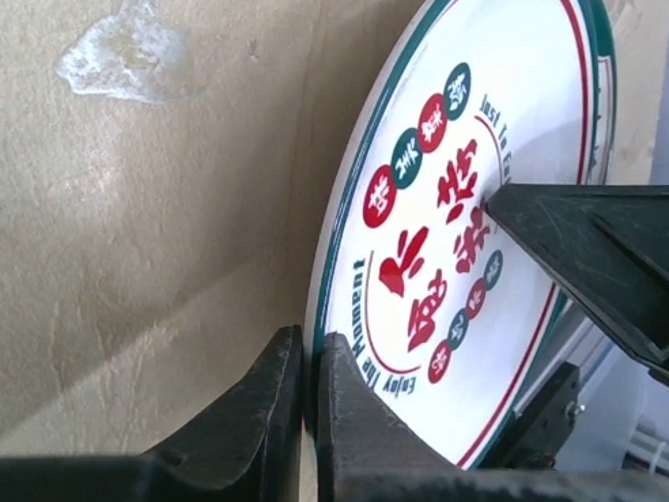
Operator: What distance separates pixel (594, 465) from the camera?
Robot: About 54.7 cm.
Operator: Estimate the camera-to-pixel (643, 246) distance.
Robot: Close to 19.8 cm.
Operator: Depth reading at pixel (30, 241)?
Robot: The camera is 12.5 cm from pixel (30, 241).
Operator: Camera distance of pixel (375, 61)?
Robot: The camera is 18.4 cm from pixel (375, 61).
